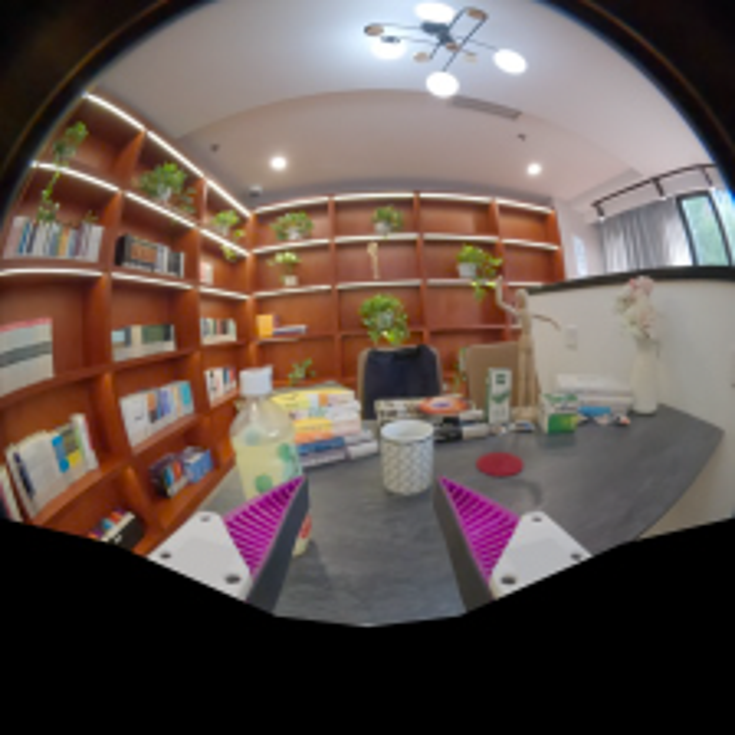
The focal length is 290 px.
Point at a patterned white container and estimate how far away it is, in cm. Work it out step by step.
Position in the image: (408, 447)
Edges: (382, 457), (431, 457)
Apparent size = 431 − 382 = 49 px
Physical size ≈ 7.1 cm
Distance from the camera = focal length × physical size / apparent size = 290 × 7.1 / 49 = 42.0 cm
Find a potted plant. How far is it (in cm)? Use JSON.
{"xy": [385, 316], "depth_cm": 245.4}
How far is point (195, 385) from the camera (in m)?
1.716
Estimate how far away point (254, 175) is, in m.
1.948
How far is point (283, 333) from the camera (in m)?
2.645
